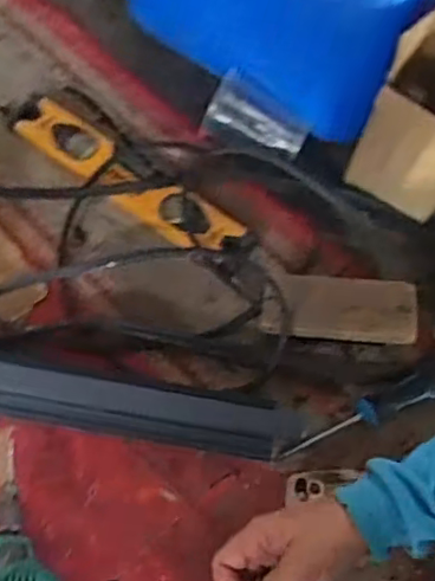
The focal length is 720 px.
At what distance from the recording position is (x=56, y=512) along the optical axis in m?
0.620

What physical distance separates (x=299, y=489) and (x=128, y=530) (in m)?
0.157

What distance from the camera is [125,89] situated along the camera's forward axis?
2.764ft

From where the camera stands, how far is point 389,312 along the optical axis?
0.676 m

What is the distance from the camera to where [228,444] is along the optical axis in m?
0.655

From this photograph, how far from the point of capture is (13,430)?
65.0cm

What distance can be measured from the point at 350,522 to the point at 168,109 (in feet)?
1.704

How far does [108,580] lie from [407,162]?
461 mm

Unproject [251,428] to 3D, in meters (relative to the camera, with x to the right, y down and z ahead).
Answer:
(0.031, 0.126, 0.644)

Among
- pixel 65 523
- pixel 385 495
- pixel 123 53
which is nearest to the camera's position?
pixel 385 495

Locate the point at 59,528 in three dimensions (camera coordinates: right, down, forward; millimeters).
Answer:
(-141, 211, 615)

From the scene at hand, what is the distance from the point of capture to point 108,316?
2.345 ft

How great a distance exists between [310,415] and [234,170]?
10.63 inches

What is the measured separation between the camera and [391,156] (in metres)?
0.678

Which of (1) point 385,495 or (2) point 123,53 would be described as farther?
(2) point 123,53

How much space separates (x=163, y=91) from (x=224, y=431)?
1.343 ft

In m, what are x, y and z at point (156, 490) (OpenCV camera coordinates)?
(-0.056, 0.183, 0.639)

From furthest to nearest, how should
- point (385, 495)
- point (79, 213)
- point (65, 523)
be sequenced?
point (79, 213)
point (65, 523)
point (385, 495)

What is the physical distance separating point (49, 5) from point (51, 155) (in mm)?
210

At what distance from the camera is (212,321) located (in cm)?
73.0

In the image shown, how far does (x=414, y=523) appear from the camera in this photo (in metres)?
0.485

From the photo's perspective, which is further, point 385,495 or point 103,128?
point 103,128

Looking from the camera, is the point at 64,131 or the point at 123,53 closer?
the point at 64,131
